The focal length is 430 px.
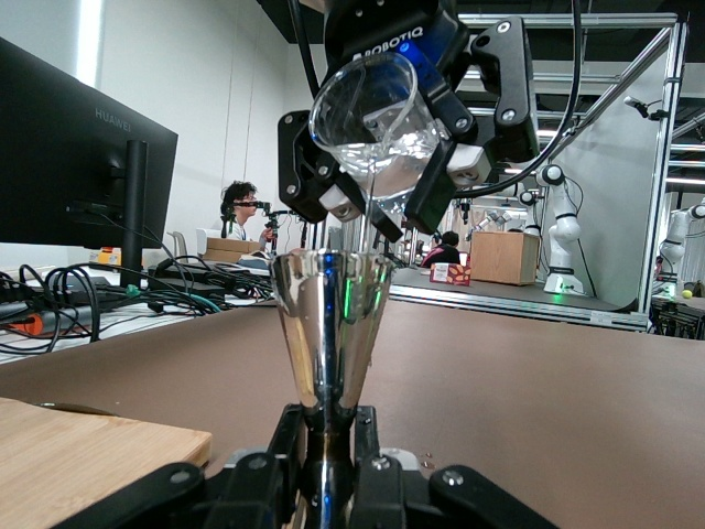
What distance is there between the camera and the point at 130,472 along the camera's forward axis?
240 mm

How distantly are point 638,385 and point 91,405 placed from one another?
678 mm

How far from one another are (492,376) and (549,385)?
72 millimetres

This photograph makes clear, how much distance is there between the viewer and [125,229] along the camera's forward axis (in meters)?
0.892

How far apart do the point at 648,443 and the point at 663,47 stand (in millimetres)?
2017

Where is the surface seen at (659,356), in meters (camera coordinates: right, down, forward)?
(0.603, 0.174, 0.843)

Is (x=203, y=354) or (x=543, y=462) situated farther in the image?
(x=203, y=354)

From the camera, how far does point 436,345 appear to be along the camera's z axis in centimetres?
74.3

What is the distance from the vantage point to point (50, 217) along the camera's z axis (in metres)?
0.778

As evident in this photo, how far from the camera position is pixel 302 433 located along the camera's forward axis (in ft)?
0.482

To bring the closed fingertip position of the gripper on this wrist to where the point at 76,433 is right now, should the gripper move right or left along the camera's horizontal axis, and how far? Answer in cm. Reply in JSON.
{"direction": "left", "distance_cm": 17.4}

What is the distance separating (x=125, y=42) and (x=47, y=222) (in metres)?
2.725

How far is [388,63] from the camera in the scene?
0.690ft

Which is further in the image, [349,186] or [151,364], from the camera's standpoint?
[151,364]

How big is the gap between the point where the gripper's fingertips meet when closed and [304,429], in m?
0.017

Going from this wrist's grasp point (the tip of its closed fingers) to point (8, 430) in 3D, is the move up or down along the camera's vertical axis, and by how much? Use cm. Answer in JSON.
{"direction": "down", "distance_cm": 4.2}

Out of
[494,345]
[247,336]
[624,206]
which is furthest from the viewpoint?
[624,206]

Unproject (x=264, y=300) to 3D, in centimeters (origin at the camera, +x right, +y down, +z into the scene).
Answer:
(-23.7, 8.1, 110.5)

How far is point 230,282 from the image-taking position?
1.107 m

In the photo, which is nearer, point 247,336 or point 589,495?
point 589,495

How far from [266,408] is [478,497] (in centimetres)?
32.1

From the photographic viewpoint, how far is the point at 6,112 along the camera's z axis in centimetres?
67.5

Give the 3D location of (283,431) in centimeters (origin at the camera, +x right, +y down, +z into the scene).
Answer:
(-2.4, 5.3, 13.9)

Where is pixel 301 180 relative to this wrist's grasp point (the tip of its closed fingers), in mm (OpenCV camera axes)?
(-23, -116, 92)

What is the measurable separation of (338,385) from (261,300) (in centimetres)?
101.0

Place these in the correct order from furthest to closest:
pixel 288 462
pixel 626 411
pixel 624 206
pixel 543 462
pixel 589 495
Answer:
pixel 624 206 → pixel 626 411 → pixel 543 462 → pixel 589 495 → pixel 288 462

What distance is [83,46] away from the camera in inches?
99.95
